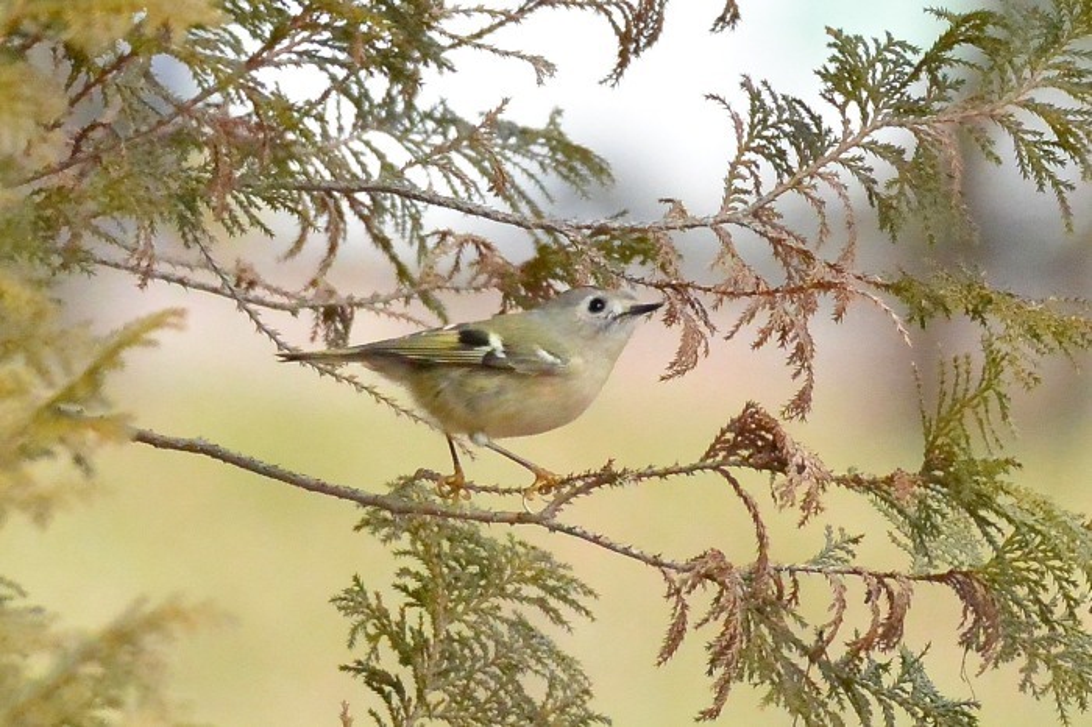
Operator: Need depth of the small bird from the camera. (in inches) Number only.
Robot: 17.6
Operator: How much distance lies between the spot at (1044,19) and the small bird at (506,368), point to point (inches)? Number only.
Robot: 5.6
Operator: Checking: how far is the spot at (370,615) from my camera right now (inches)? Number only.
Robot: 15.9
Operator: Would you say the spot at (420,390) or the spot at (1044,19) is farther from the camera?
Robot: spot at (420,390)
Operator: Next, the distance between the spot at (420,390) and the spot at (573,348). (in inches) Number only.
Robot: 1.5
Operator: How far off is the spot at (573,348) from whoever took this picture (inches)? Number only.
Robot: 17.4
